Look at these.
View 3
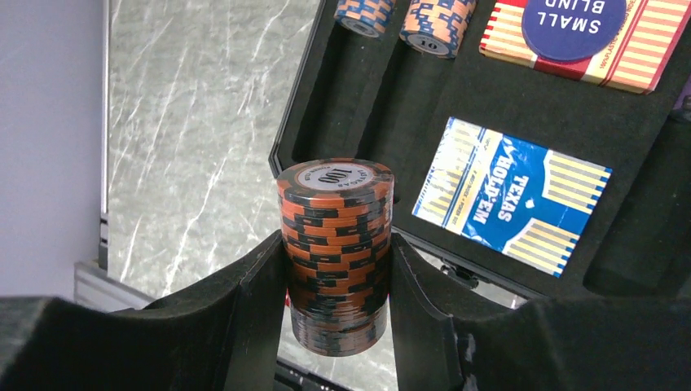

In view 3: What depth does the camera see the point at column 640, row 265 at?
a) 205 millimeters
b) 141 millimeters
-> a) 205 millimeters
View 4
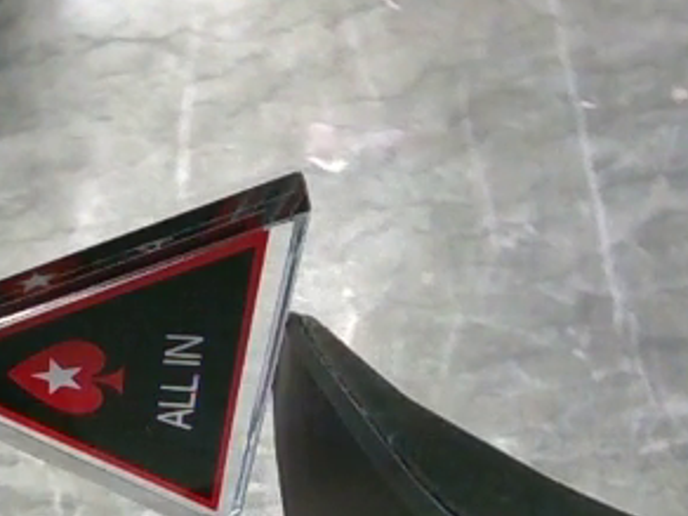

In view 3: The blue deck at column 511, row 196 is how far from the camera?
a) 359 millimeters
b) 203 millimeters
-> b) 203 millimeters
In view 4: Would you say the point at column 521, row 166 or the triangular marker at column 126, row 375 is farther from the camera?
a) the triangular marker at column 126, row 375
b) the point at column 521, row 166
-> b) the point at column 521, row 166
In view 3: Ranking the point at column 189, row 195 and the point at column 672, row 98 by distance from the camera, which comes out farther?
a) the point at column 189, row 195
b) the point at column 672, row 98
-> a) the point at column 189, row 195
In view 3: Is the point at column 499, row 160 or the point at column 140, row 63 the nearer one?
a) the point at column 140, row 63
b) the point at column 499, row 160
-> b) the point at column 499, row 160
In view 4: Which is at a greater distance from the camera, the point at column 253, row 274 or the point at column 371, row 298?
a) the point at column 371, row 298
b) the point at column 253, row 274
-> a) the point at column 371, row 298
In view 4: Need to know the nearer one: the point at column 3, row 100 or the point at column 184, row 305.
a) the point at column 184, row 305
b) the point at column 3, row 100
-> a) the point at column 184, row 305
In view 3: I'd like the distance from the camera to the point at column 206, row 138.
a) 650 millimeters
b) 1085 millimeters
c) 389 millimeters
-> c) 389 millimeters
